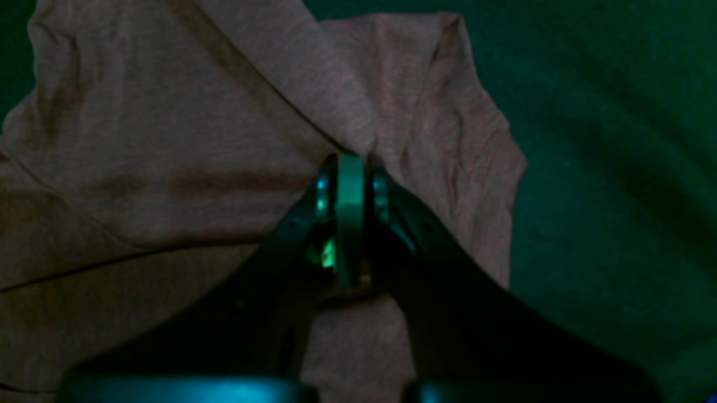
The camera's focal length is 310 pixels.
Operator: Guess how far the spot at pixel (636,182) is from the lens. Answer in inches. Digits only.
Robot: 5.6
Operator: What's the z-distance of the spot at pixel (68,176) from the camera, in inches? Digits only.
Robot: 4.9
Operator: the depth at the spot at pixel (166,278), in inches? Digits only.
Robot: 5.2
Operator: What depth would a depth sensor at the camera report for the spot at pixel (73,46), in inches? Digits only.
Robot: 4.9
Operator: What is the true 3D distance from the spot at pixel (116,27) to the spot at pixel (636,182), in inches? Digits only.
Robot: 9.4
Operator: What's the spatial distance between the spot at pixel (73,46) and the spot at pixel (166,278), in inches? Digits only.
Robot: 4.1
Operator: Find the depth of the spot at pixel (574,236). Answer in inches. Digits only.
Robot: 5.7
